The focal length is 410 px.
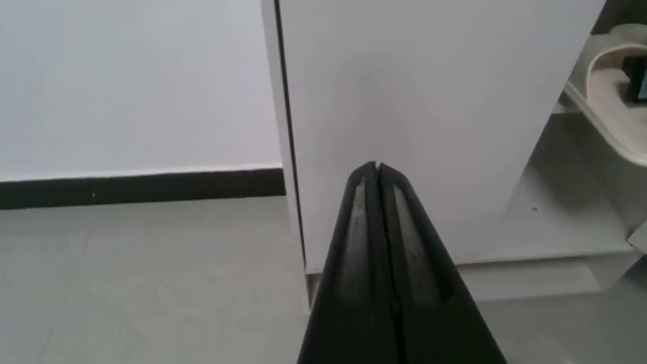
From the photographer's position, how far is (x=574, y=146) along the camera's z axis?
0.582 metres

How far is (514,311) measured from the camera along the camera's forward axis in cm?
57.3

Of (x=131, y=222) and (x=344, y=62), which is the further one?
(x=131, y=222)

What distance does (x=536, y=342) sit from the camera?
0.543 metres

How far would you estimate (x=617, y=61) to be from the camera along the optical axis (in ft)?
1.158

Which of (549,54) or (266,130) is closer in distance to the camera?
(549,54)

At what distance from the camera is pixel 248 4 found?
477mm

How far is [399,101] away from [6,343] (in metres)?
0.605

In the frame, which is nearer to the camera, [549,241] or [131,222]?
[549,241]

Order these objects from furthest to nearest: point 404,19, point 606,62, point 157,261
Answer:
point 157,261 → point 606,62 → point 404,19

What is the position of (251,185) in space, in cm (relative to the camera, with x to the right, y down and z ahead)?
(-11.6, 0.5, 66.1)

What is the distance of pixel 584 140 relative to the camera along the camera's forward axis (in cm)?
57.5

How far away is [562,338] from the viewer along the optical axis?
0.546 m

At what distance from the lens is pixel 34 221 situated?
0.667 m

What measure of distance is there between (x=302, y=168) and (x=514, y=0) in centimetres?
19.6

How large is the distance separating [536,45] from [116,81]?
0.493 meters

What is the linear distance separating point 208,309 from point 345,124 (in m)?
0.385

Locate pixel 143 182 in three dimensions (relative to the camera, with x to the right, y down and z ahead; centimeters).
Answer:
(-28.0, 0.1, 64.9)

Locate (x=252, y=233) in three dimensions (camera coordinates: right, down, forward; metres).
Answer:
(-0.111, 0.081, 0.643)

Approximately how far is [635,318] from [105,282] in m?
0.777

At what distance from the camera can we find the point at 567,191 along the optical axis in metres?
0.536

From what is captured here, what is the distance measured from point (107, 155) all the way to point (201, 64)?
0.721ft

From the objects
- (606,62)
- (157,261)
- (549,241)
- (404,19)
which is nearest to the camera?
(404,19)
